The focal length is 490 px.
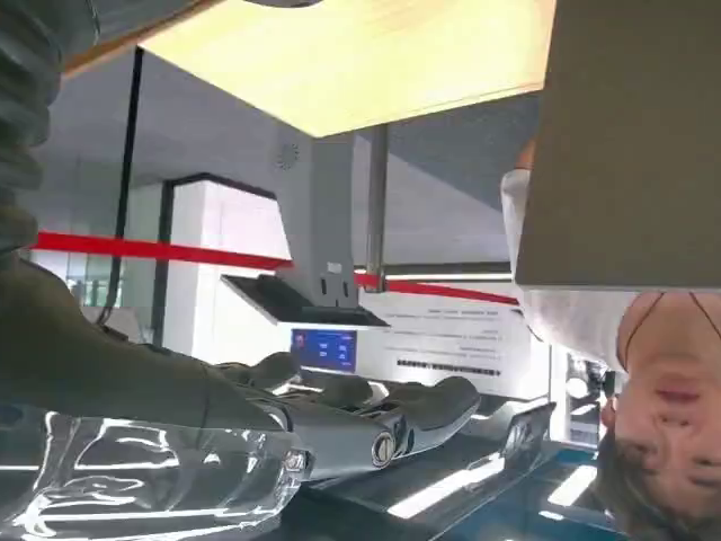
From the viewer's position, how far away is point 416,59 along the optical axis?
497 millimetres

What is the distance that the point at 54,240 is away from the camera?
1.304m

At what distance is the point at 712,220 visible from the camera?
24.4cm

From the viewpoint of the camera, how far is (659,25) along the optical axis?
316 mm

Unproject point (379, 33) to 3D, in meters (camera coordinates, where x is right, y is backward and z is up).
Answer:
(0.017, -0.452, 0.220)

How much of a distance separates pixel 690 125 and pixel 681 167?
2.9cm

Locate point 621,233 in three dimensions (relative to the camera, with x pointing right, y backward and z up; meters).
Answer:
(0.144, -0.267, 0.020)

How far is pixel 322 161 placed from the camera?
1721 millimetres

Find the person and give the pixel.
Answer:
(675, 373)

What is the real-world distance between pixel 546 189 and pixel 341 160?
152.5cm

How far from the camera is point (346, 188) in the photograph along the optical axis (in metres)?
1.766

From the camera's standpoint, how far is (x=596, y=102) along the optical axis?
1.036 ft

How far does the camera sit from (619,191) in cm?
27.9

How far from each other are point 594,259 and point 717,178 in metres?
0.073

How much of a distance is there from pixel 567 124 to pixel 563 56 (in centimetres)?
6.6
